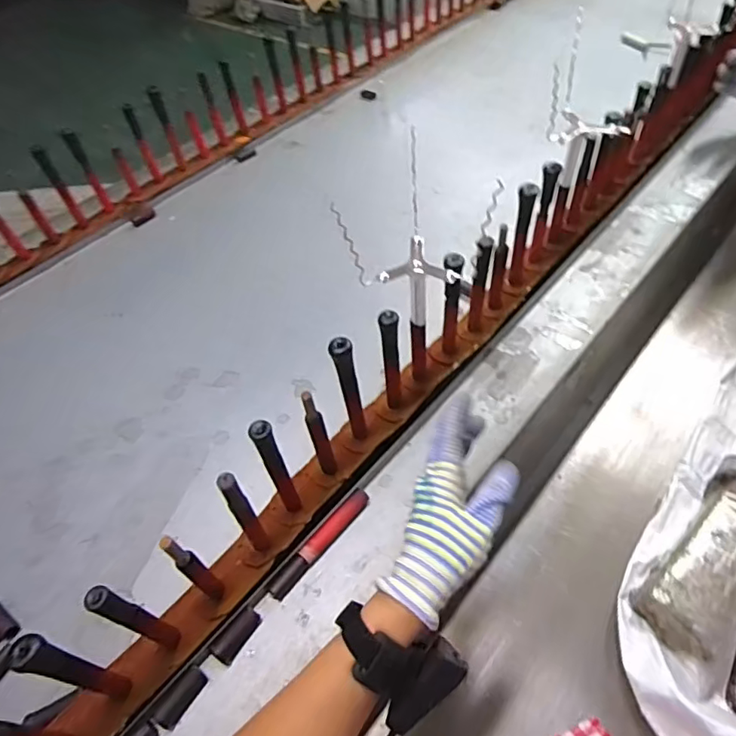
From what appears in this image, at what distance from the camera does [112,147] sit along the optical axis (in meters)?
0.897

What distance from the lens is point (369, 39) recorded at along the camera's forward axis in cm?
119.6

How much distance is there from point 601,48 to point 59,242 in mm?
1175

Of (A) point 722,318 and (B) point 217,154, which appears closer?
(A) point 722,318

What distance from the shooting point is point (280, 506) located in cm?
54.8

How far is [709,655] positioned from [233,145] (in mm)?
1083

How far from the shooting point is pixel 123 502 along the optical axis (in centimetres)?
59.7

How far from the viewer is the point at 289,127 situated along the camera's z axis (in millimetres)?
1099

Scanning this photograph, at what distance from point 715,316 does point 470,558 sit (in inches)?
30.80

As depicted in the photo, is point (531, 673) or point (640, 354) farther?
point (640, 354)

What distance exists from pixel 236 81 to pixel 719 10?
2.739ft

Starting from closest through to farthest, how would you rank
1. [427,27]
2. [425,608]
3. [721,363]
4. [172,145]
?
1. [425,608]
2. [721,363]
3. [172,145]
4. [427,27]

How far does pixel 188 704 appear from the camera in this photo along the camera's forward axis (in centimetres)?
46.3

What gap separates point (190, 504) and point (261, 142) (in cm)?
76.5

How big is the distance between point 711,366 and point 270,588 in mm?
761

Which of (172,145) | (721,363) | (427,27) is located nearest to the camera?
(721,363)

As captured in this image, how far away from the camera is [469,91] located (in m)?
1.149

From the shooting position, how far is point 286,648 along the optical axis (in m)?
0.483

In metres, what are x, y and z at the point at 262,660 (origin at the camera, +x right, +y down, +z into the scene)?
(-0.095, 0.261, 0.479)

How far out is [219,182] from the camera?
39.61 inches

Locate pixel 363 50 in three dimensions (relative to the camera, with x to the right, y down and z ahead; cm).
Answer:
(-0.9, -70.8, 119.9)

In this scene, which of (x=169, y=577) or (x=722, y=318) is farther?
(x=722, y=318)

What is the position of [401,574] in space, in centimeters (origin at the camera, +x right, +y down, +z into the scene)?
(2.5, 15.4, 40.0)
